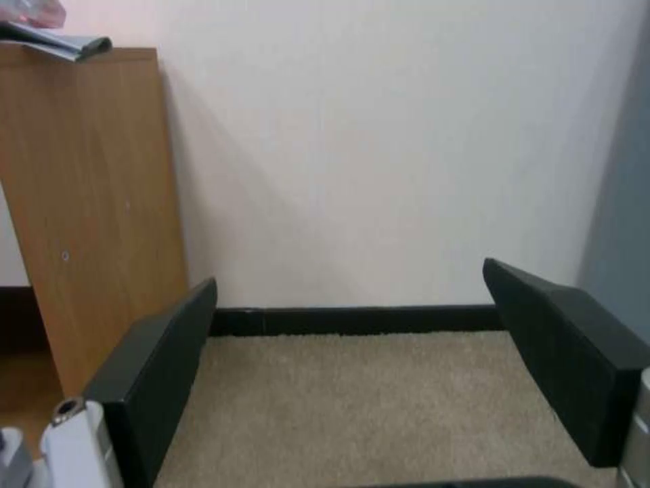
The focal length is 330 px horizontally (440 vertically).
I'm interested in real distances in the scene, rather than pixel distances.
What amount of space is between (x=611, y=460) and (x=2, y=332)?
0.855 m

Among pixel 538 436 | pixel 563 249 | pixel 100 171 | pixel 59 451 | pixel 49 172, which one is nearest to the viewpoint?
pixel 59 451

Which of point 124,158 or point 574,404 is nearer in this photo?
point 574,404

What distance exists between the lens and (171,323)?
0.312 feet

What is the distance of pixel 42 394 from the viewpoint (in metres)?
0.503

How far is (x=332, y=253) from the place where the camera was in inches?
26.98

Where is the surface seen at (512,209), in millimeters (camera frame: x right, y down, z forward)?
(380, -53, 665)

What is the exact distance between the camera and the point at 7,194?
29.4 cm

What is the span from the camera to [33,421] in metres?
0.469

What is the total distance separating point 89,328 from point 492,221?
693 mm

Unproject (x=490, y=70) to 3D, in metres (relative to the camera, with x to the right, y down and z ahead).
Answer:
(0.293, -0.232, 0.581)

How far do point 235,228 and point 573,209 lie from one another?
690 millimetres

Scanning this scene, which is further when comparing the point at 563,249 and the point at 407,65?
the point at 563,249

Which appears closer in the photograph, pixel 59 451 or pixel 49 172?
pixel 59 451

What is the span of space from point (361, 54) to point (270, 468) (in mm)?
533

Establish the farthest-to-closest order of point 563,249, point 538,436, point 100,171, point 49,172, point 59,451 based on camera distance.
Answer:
1. point 563,249
2. point 538,436
3. point 100,171
4. point 49,172
5. point 59,451

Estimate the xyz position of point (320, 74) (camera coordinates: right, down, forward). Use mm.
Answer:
(-9, -224, 577)

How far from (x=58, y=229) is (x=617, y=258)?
86.7cm

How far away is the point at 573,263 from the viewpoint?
0.708m

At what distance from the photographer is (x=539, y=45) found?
56.9 cm

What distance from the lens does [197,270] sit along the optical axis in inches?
27.14

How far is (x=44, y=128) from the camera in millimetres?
322

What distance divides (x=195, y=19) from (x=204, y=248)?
0.316m
